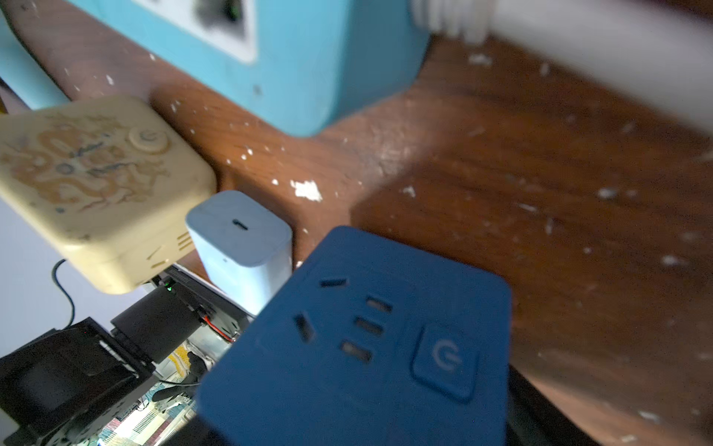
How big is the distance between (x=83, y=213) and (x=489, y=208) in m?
0.140

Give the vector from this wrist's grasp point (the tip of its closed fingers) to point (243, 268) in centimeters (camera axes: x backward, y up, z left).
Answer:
(-0.5, 3.4, 4.8)

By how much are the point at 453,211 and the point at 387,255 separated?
0.024 m

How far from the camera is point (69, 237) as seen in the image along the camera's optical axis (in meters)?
0.090

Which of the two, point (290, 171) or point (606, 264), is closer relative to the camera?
point (606, 264)

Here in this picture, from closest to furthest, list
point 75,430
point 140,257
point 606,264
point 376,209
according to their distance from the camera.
point 606,264 → point 376,209 → point 140,257 → point 75,430

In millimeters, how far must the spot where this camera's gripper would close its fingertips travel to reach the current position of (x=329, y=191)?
64

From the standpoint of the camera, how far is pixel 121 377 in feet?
0.801

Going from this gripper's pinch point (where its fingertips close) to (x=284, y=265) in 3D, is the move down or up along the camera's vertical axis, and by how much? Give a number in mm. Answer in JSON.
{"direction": "up", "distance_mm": 32}

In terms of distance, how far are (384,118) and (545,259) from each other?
5.7 centimetres

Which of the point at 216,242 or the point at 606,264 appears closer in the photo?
the point at 606,264

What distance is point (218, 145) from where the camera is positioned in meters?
0.115

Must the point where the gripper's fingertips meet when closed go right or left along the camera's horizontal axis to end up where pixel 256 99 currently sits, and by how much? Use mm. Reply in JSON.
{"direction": "left", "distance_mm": 22}

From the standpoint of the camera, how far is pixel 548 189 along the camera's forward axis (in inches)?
2.34

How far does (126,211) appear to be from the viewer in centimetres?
9.9

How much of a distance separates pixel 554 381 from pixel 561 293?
0.129 ft

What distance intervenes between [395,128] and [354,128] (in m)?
0.014

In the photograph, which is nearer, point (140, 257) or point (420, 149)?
point (420, 149)

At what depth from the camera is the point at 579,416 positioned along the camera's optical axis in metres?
0.091

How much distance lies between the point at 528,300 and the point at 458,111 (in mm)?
58

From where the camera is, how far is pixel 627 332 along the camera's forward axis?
2.65 inches

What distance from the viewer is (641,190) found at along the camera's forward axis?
0.051 meters

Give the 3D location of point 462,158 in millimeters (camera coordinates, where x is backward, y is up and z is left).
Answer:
(-66, 16, -26)

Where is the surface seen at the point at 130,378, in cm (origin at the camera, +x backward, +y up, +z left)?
(-25.0, -14.4, 23.3)

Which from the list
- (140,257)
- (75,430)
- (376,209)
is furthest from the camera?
(75,430)

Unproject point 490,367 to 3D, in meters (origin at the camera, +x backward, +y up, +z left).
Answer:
(-0.060, -0.032, -0.031)

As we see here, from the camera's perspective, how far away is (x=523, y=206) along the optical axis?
0.211 ft
